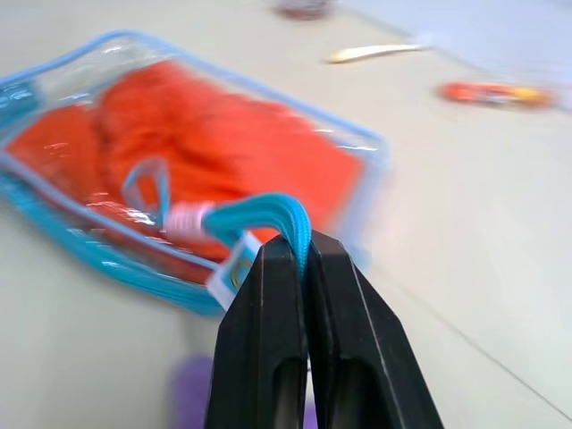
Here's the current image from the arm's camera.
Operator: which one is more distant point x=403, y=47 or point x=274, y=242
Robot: point x=403, y=47
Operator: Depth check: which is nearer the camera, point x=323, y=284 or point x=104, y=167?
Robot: point x=323, y=284
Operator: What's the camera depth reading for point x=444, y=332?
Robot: ~214 mm
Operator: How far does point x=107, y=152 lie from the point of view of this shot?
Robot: ~217 mm
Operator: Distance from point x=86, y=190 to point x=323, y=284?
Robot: ~176 mm
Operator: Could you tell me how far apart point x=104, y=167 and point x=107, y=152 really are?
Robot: ~15 mm
